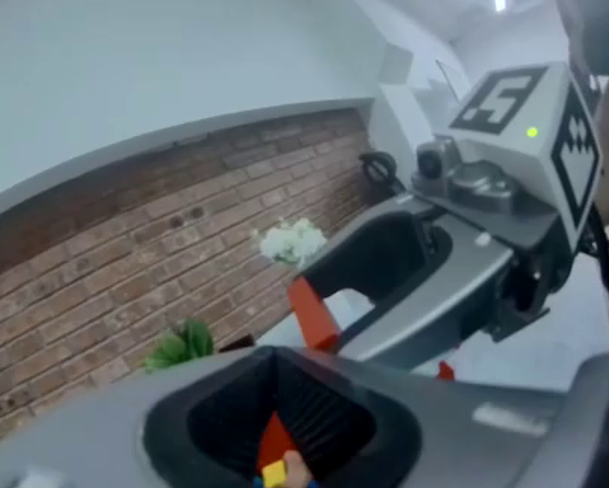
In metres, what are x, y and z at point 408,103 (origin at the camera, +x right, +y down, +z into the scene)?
(0.644, -0.816, 1.201)

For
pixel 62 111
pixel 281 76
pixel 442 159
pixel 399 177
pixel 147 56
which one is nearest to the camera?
pixel 442 159

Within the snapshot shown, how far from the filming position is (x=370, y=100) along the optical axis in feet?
3.602

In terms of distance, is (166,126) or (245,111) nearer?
(166,126)

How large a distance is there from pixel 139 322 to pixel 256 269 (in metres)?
0.391

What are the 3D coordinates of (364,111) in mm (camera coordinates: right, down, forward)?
(359, -734, 1174)

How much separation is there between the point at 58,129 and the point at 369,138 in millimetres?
1360

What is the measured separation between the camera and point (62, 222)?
0.398 metres

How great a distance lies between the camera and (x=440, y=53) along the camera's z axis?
95.05 inches

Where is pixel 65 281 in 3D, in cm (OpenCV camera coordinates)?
(-61.1, 10.8, 39.5)

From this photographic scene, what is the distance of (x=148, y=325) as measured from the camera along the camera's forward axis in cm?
52.0

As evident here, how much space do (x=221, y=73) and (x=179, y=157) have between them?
0.307 metres

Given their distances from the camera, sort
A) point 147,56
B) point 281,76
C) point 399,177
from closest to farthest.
point 147,56 → point 281,76 → point 399,177

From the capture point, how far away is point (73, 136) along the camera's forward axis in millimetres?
333

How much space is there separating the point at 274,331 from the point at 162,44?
38.50 inches

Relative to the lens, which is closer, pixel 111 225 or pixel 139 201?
pixel 111 225

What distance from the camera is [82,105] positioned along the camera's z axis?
34.1cm

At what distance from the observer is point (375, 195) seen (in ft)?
3.851

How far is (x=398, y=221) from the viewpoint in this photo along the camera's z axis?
0.162 m

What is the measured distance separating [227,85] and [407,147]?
0.951 m

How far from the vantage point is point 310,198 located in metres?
0.908

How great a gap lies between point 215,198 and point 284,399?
2.214ft
